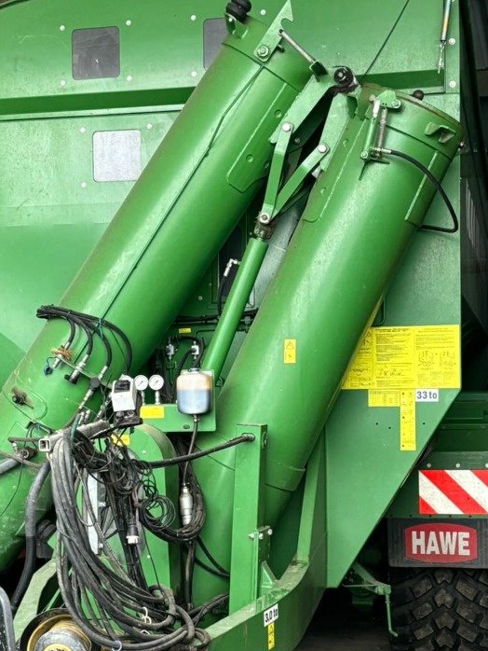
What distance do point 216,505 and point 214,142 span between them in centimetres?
118

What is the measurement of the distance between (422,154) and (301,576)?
1436mm

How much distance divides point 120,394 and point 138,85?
174 cm

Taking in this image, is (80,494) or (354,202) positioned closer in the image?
(80,494)

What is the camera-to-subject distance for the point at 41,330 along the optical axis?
397 centimetres

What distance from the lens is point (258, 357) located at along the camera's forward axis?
3743 mm

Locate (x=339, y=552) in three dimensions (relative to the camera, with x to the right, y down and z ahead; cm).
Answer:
(35, 82, 414)

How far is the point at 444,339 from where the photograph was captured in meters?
4.14

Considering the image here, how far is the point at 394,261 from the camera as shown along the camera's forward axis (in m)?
3.89

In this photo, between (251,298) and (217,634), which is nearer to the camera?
(217,634)

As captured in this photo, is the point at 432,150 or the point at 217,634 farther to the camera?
the point at 432,150

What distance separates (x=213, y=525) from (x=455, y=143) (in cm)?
153

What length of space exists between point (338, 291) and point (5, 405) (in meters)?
1.15

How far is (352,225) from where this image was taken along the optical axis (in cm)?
377

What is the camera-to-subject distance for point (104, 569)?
2.74 metres

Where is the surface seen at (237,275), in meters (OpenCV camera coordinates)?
(-0.02, -0.17, 3.87)

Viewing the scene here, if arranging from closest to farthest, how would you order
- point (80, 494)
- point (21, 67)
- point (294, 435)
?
1. point (80, 494)
2. point (294, 435)
3. point (21, 67)

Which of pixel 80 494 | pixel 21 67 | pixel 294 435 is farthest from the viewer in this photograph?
pixel 21 67

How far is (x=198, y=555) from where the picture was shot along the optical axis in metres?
3.58

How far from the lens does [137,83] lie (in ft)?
14.3

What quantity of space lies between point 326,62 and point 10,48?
1.22m

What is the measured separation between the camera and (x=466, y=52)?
4.84 m

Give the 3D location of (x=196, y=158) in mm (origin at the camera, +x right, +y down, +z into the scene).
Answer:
(-154, -545, 3790)
